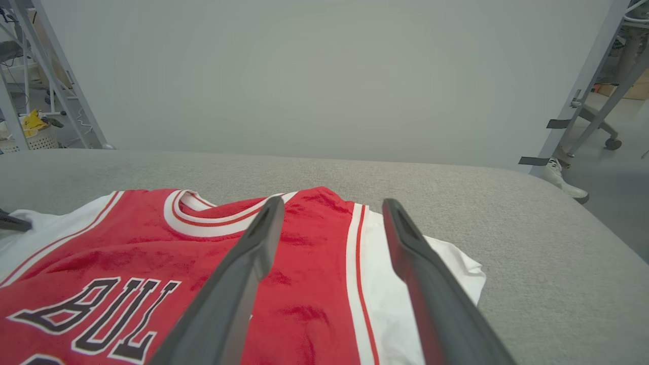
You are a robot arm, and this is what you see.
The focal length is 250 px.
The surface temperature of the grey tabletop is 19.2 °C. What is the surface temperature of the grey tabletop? 19.2 °C
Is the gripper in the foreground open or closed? The gripper is open.
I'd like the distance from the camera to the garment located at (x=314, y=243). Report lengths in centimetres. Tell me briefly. I'd say 23.5 centimeters.
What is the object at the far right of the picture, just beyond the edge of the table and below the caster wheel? A white shoe.
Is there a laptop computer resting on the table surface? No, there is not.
